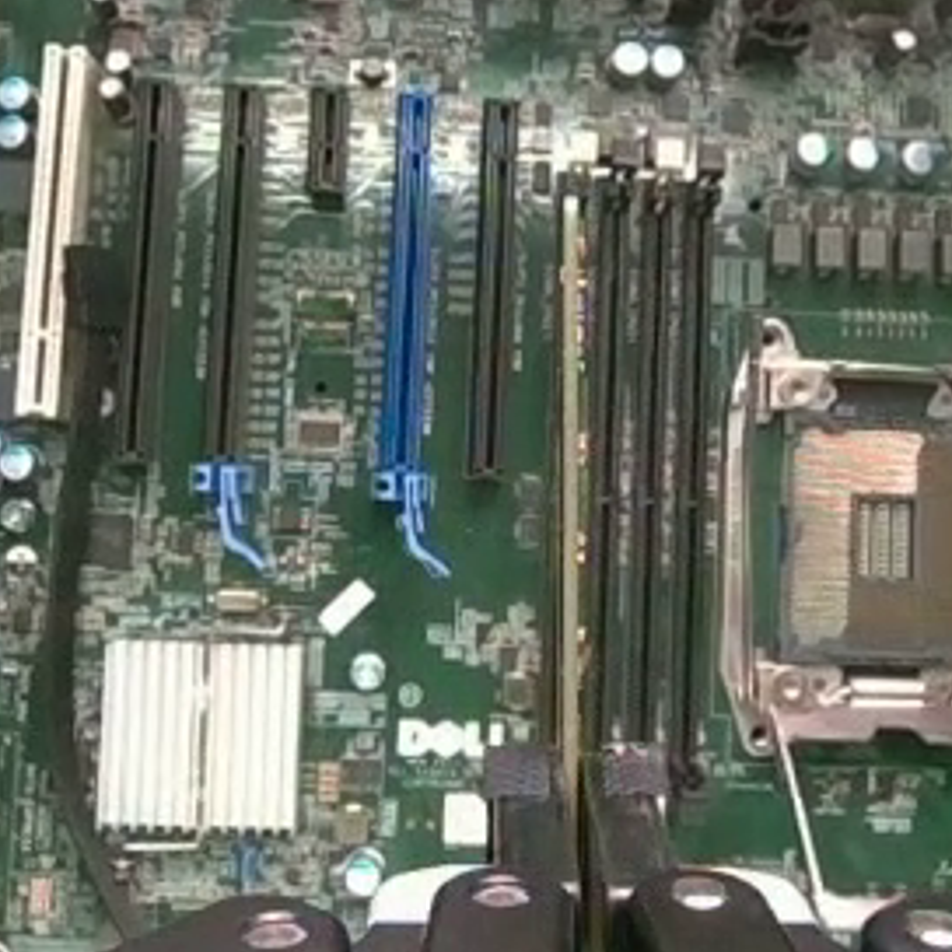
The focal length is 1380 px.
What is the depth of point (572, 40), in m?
0.338
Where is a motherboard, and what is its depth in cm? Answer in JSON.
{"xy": [302, 565], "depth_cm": 32.1}
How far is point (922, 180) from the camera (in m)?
0.336
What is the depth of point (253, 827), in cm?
30.8
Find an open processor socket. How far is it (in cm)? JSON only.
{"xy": [883, 544], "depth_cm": 32.9}
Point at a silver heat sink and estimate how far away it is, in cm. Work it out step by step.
Location: (201, 736)
Edges: (199, 635), (199, 834)
Size in the image = 834 - 635 = 199 px
Real size ≈ 4.4 cm
Depth = focal length * real size / size in the image = 1380 * 4.4 / 199 = 30.5 cm
